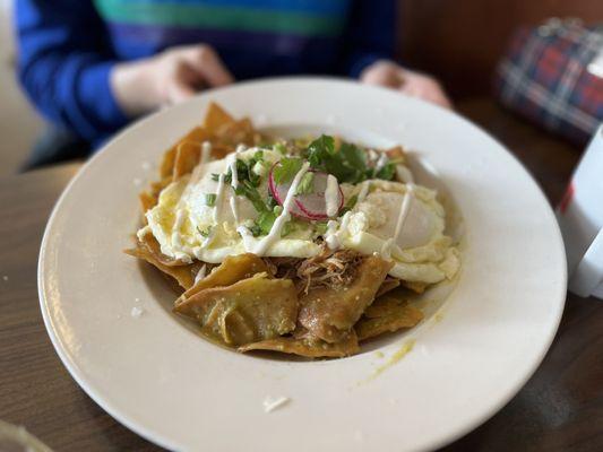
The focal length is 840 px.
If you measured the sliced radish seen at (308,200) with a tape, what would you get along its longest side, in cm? 3.8cm
